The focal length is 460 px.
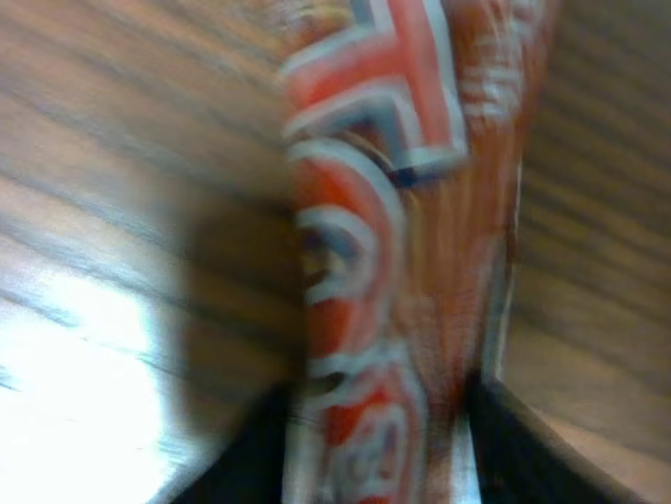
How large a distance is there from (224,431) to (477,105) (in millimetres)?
83

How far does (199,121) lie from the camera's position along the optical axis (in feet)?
0.28

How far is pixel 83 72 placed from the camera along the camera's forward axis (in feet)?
0.27

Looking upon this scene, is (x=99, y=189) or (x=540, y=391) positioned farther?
(x=540, y=391)

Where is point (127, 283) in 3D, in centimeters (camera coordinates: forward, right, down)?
(8.8, -3.9, 0.6)

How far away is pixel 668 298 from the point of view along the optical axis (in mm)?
111

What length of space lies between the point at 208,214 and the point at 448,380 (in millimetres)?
56

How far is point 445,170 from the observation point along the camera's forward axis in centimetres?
8.4

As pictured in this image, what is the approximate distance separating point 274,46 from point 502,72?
4.5cm

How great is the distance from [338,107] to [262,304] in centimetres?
4.2

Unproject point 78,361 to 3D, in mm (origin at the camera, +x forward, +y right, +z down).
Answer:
(89, -49, 21)

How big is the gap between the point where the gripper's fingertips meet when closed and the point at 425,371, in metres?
0.02

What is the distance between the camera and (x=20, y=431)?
3.51 inches

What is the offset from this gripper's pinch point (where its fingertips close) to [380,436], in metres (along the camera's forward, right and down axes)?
(-0.009, 0.003, 0.000)

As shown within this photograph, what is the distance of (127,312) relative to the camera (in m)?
0.09

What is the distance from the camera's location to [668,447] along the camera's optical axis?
0.390ft

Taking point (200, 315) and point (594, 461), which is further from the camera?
point (594, 461)

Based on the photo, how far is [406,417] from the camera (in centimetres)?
8.5

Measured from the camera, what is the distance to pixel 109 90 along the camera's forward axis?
0.271 feet

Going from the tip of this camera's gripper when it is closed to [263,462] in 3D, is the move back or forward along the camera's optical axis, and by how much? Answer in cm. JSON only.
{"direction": "back", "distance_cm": 2.2}

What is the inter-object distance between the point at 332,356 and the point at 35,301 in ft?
0.18

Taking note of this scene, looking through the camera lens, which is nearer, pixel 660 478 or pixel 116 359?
pixel 116 359

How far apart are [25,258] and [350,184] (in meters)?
0.06

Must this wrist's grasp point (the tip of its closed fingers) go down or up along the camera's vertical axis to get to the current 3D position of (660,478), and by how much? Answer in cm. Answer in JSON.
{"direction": "down", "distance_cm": 2.9}

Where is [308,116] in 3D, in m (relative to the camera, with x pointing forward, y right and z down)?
(0.084, -0.005, -0.025)
